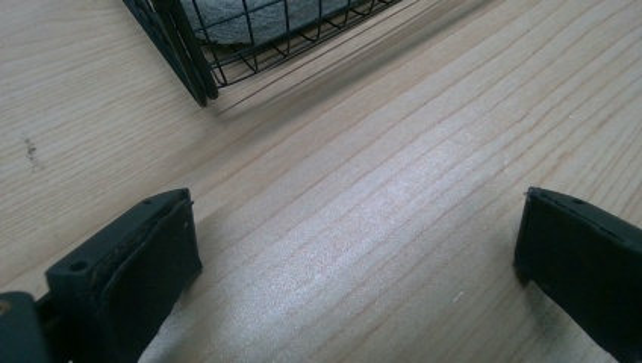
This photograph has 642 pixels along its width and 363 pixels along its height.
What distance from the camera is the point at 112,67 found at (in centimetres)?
13.5

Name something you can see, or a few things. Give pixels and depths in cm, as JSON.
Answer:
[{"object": "bare table", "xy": [394, 188], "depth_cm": 10.9}]

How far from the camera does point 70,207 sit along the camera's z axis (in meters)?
0.107

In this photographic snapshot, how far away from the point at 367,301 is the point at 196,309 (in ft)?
0.159

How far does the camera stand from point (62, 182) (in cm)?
11.2

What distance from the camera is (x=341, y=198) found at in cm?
10.7

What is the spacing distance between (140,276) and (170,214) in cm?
1.5

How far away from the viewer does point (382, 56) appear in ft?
0.443

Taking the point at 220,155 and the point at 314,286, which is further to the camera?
the point at 220,155

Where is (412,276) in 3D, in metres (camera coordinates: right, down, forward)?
(0.027, 0.028, 0.096)

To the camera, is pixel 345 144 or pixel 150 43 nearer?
pixel 345 144

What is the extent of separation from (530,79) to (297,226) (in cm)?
10.8

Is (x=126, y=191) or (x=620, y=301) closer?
(x=620, y=301)

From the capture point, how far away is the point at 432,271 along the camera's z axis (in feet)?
0.317

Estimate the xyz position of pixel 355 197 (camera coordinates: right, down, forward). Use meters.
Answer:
(0.011, 0.005, 0.107)

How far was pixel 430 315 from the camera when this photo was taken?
9.1 centimetres

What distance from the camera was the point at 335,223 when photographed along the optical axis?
0.104 metres
